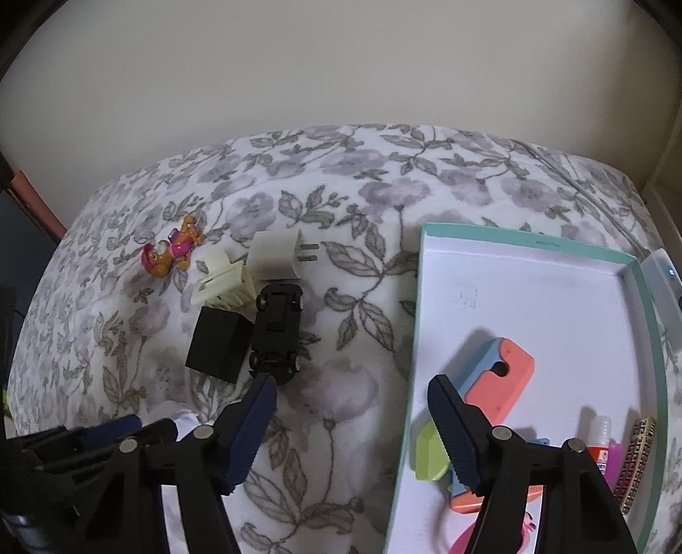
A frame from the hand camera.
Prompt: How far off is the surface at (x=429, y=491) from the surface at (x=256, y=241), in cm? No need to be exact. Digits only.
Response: 23

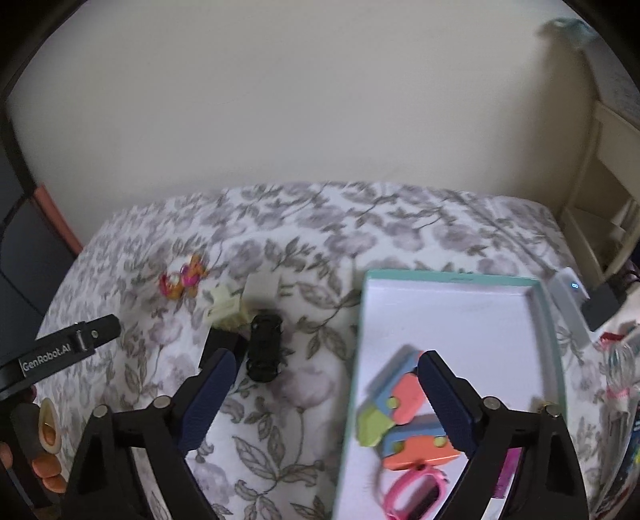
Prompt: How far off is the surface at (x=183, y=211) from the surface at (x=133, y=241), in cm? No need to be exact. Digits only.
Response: 15

